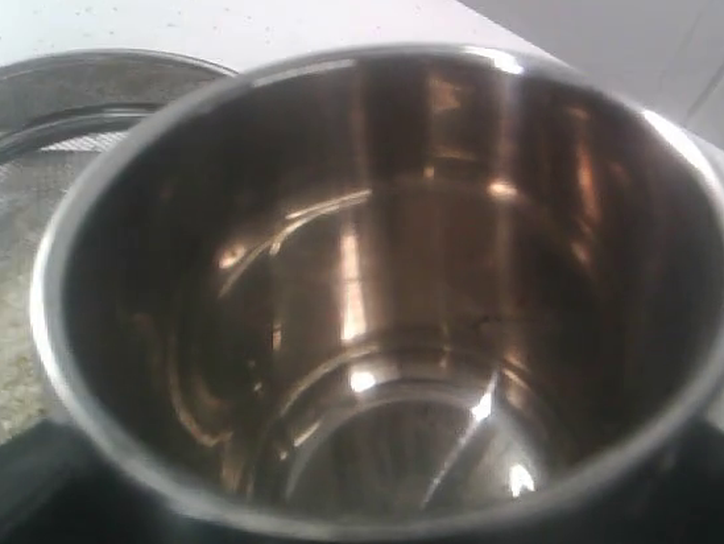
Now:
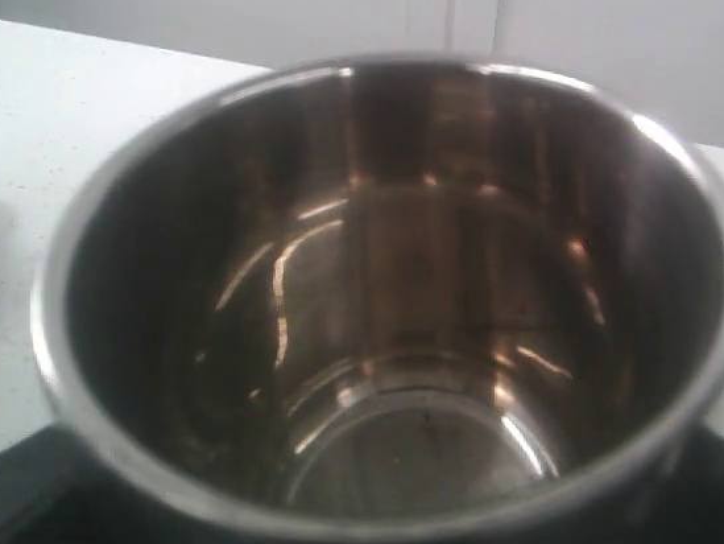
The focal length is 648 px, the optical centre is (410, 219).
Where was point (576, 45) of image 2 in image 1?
out of view
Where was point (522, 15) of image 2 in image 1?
out of view
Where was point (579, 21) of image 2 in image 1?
out of view
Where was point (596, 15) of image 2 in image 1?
out of view
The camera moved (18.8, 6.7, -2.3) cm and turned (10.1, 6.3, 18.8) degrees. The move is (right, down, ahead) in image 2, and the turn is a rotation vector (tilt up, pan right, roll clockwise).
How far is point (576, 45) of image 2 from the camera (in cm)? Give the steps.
Same point in image 1: out of view, so can't triangulate
Estimated depth ≈ 73.3 cm
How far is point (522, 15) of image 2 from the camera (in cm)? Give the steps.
Same point in image 1: out of view, so can't triangulate
Estimated depth ≈ 73.6 cm
